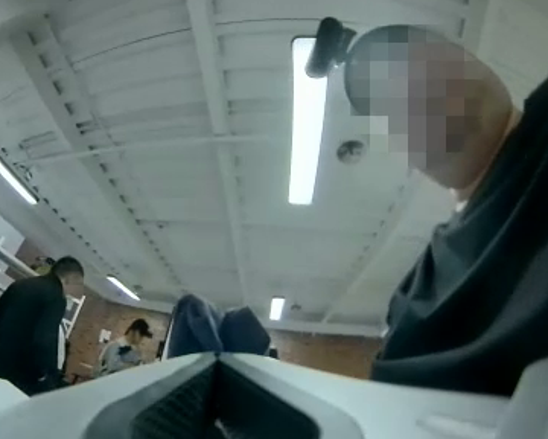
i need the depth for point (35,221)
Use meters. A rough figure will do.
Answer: 2.3 m.
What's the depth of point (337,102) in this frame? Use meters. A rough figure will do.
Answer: 1.5 m.
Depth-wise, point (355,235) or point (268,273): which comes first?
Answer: Point (355,235).
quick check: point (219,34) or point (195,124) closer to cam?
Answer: Point (219,34).
